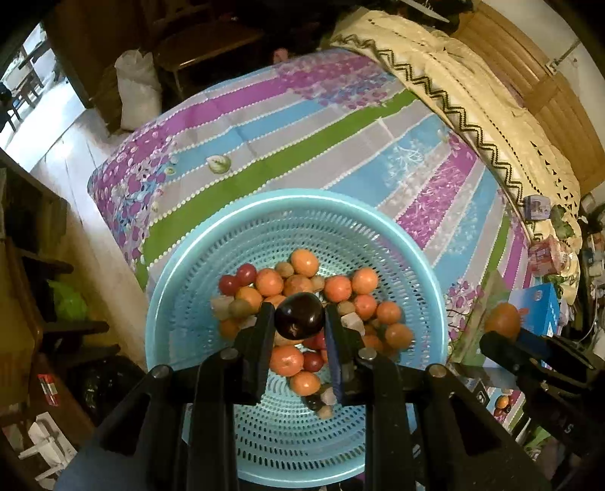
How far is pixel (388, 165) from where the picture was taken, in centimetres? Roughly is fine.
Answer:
42 cm.
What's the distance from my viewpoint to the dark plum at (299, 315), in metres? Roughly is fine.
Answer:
0.11 m.
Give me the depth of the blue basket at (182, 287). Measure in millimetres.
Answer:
212 mm.
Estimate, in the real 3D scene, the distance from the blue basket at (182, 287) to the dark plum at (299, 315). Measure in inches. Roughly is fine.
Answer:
6 in.
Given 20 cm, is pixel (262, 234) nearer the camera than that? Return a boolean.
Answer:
False
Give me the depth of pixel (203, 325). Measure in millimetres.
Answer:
262 mm.
